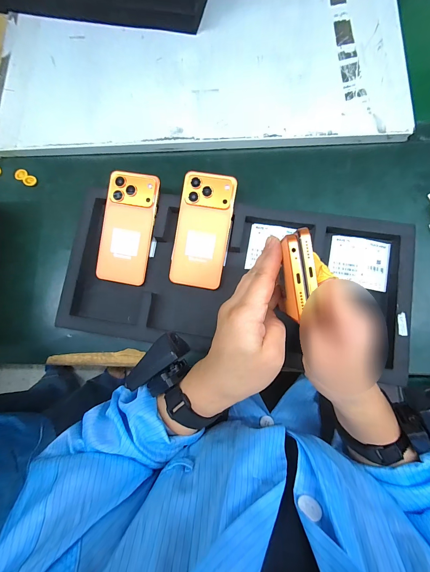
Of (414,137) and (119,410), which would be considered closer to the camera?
(119,410)

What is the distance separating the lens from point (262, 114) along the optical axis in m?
0.42

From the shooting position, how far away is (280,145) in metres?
0.42

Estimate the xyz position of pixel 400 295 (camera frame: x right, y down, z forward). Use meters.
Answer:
(0.249, 0.013, 0.354)

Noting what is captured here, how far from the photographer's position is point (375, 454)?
0.26m

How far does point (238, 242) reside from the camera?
0.38 m

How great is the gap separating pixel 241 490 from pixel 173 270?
27.5 centimetres

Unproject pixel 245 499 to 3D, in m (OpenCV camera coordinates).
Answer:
(0.024, 0.168, 0.207)

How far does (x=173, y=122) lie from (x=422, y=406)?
501mm

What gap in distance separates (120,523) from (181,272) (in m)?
0.28

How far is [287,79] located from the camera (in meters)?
0.43

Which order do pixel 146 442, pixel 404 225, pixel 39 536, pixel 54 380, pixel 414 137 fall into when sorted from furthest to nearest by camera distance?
1. pixel 54 380
2. pixel 414 137
3. pixel 404 225
4. pixel 146 442
5. pixel 39 536

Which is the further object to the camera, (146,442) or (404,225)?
(404,225)

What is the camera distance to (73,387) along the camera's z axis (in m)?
0.98

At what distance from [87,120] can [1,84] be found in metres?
0.19

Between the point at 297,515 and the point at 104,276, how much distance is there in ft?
1.18

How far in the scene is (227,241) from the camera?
0.39m

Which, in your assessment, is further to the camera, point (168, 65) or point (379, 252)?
point (168, 65)

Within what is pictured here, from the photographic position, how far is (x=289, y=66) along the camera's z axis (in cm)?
43.6

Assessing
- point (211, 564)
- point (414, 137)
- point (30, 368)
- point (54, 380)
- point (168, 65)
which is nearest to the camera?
point (211, 564)

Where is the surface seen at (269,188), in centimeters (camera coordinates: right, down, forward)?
(8.8, -15.7, 42.2)

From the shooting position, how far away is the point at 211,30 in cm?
45.8

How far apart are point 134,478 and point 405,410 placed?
0.27 m
